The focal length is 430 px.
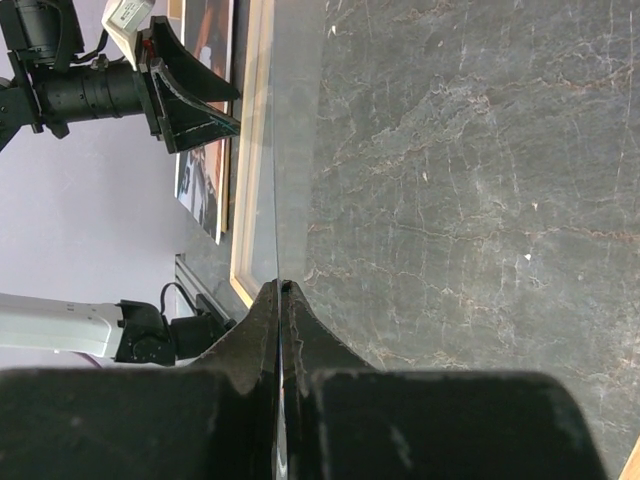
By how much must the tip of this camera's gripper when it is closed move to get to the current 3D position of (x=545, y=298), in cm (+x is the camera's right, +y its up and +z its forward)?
(11.6, -0.9, 5.6)

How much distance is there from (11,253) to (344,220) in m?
0.73

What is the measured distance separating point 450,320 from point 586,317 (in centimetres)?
7.6

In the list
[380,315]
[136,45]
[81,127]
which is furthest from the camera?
[81,127]

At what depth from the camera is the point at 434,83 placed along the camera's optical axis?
0.841ft

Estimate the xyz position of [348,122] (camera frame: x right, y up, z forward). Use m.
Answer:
(0.021, 0.089, 0.332)

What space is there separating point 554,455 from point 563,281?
190 mm

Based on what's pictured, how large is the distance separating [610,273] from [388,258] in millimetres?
137

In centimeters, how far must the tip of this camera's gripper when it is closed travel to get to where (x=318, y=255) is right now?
23.3

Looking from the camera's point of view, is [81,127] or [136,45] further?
[81,127]

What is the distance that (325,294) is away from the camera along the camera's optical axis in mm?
376

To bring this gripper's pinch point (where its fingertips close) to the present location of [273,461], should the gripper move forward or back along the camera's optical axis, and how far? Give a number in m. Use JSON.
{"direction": "back", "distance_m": 0.084}

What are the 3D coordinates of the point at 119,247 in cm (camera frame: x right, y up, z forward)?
(-41.3, -1.5, 85.7)

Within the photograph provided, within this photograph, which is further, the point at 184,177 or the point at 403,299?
the point at 184,177

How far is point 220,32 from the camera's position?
0.57 metres

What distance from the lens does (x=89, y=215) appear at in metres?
0.81

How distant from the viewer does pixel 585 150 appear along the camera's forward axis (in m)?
0.19

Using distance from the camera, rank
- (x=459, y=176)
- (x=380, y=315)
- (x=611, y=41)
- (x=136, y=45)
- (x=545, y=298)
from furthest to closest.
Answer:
(x=136, y=45), (x=380, y=315), (x=459, y=176), (x=545, y=298), (x=611, y=41)

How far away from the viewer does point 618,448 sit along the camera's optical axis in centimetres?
18.1

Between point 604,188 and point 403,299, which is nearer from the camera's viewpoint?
point 604,188

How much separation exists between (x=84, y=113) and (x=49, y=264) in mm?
495

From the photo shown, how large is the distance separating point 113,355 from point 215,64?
42.6 centimetres

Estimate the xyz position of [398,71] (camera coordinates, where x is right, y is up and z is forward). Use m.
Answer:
(0.050, 0.108, 0.283)

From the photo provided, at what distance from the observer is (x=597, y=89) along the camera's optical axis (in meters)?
0.18

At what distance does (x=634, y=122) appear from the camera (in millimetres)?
171

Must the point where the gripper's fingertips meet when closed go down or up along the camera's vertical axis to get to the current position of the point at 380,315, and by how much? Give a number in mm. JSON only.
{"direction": "down", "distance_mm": 36}

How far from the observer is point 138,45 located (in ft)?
1.35
